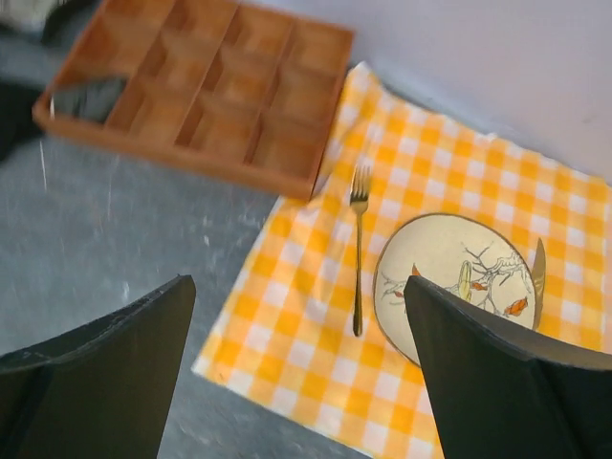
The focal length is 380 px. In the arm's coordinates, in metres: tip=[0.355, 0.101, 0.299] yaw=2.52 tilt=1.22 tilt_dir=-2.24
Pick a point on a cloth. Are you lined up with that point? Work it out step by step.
Cloth: pixel (281, 346)
Where the gripper would land if lowered vertically: (274, 339)
Error right in the picture ≈ 0.008 m
Error up in the picture ≈ -0.008 m
Picture right, in the arm's axes = (cos(yaw), sin(yaw)) = (cos(2.52), sin(2.52)) = (-0.813, 0.582)
Picture up, in the arm's axes = (-sin(yaw), cos(yaw)) = (-0.582, -0.813)
Move = error right × picture right + error up × picture up = 0.008 × (-0.813, 0.582) + (-0.008) × (-0.582, -0.813) = (-0.002, 0.011) m
Target = tip + move = (0.355, 0.101) + (-0.002, 0.011) = (0.353, 0.112) m
Length of the move = √((-0.002)² + 0.011²) = 0.011 m
Lined up (within 0.02 m)? 0.011 < 0.02, so yes
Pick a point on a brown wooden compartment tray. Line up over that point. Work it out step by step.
Brown wooden compartment tray: pixel (247, 121)
Where the gripper would land if lowered vertically: (274, 339)
Error right in the picture ≈ -0.041 m
Error up in the picture ≈ 0.276 m
Picture right, in the arm's axes = (cos(yaw), sin(yaw)) = (cos(2.52), sin(2.52)) = (-0.813, 0.582)
Picture up, in the arm's axes = (-sin(yaw), cos(yaw)) = (-0.582, -0.813)
Move = error right × picture right + error up × picture up = -0.041 × (-0.813, 0.582) + 0.276 × (-0.582, -0.813) = (-0.127, -0.248) m
Target = tip + move = (0.355, 0.101) + (-0.127, -0.248) = (0.228, -0.147) m
Length of the move = √((-0.127)² + (-0.248)²) = 0.279 m
Lined up before the move (within 0.02 m)? 0.279 ≥ 0.02, so no
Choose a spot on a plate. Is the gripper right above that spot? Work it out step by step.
Plate: pixel (449, 249)
Where the gripper would land if lowered vertically: (274, 339)
Error right in the picture ≈ 0.215 m
Error up in the picture ≈ 0.106 m
Picture right, in the arm's axes = (cos(yaw), sin(yaw)) = (cos(2.52), sin(2.52)) = (-0.813, 0.582)
Picture up, in the arm's axes = (-sin(yaw), cos(yaw)) = (-0.582, -0.813)
Move = error right × picture right + error up × picture up = 0.215 × (-0.813, 0.582) + 0.106 × (-0.582, -0.813) = (-0.236, 0.039) m
Target = tip + move = (0.355, 0.101) + (-0.236, 0.039) = (0.119, 0.140) m
Length of the move = √((-0.236)² + 0.039²) = 0.239 m
Lined up (within 0.02 m)? 0.239 ≥ 0.02, so no
